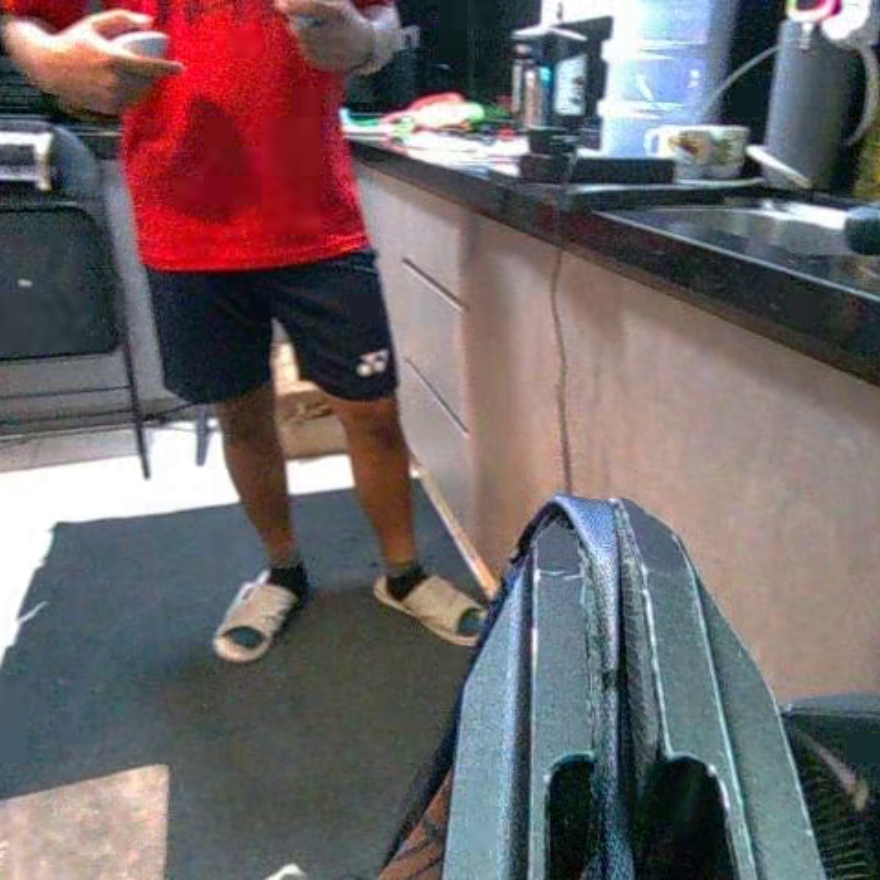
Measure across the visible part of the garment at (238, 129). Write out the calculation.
True span ≈ 28.6 cm
Opposite edges: (123, 140), (339, 120)
Apparent span = √((339 − 123)² + (140 − 120)²) = 217 px
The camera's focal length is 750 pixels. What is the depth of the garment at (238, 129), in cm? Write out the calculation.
Depth = focal length × true span ÷ apparent span = 750 × 28.6 ÷ 217 = 98.8 cm
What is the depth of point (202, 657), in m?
1.22
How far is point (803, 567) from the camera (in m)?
0.65
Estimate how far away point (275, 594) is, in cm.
128.2
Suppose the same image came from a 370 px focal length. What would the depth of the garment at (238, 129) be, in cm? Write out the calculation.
Depth = focal length × true span ÷ apparent span = 370 × 28.6 ÷ 217 = 48.8 cm
